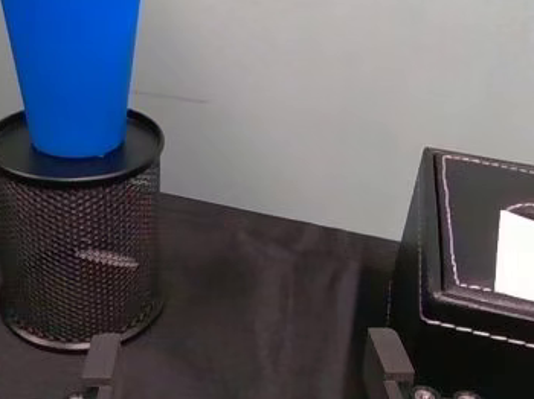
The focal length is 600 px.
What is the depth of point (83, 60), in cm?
24.4
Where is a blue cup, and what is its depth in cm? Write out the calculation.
Position in the image: (69, 3)
Endpoints: (12, 56), (131, 56)
Size in pixels = 131 − 12 = 119 px
True size ≈ 5.0 cm
Distance = focal length × true size ÷ size in pixels = 600 × 5.0 ÷ 119 = 25.2 cm
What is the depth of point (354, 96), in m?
0.68
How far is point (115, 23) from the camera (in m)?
0.24
